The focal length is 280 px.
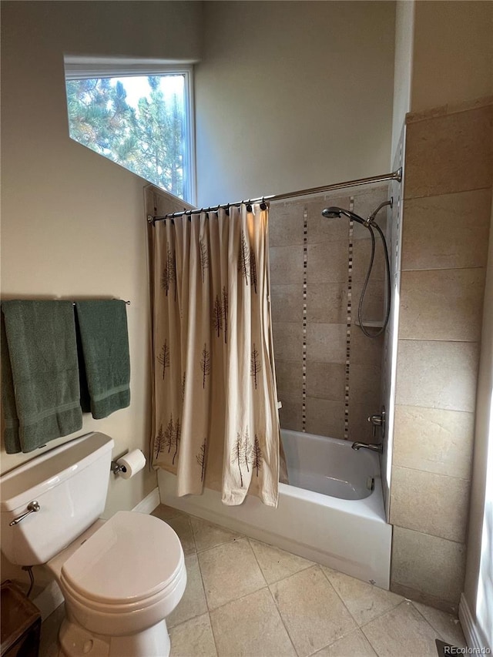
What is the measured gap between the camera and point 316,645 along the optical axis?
113 cm

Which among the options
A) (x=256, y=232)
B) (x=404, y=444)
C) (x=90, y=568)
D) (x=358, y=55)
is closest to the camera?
(x=90, y=568)

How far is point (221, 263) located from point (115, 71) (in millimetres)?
1330

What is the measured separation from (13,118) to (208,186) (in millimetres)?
1502

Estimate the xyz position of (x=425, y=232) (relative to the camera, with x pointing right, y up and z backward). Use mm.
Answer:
(722, 385, -1121)

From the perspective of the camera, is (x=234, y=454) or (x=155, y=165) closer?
(x=234, y=454)

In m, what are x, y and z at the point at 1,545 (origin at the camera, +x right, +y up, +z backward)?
(-0.90, -0.80, -1.02)

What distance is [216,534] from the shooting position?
1.69m

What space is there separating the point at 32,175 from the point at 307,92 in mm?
1887

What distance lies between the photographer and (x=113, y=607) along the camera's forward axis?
0.91 m

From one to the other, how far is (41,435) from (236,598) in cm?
118

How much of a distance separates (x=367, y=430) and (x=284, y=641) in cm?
124

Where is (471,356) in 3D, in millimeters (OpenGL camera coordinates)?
(892, -113, -1101)

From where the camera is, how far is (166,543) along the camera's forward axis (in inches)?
44.1

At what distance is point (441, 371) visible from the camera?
1.14 meters

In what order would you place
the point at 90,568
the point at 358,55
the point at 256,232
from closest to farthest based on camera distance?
the point at 90,568
the point at 256,232
the point at 358,55

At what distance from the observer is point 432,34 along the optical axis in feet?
3.46

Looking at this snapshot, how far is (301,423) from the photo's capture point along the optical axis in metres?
2.21

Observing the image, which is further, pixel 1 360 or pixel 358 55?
pixel 358 55

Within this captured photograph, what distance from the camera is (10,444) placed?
3.49 feet

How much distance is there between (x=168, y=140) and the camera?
2193 millimetres

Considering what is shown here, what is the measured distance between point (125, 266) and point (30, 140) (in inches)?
25.5

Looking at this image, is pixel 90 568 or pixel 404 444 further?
pixel 404 444
